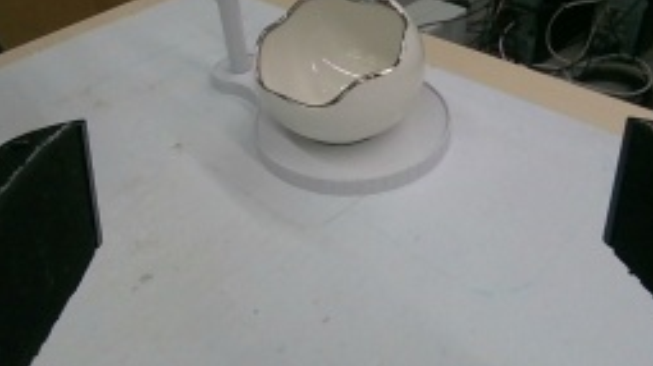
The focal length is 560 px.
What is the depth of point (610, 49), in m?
1.69
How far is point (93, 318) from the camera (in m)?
0.35
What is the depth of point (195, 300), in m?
0.35
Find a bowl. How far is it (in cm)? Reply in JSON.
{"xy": [339, 67], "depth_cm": 46.4}
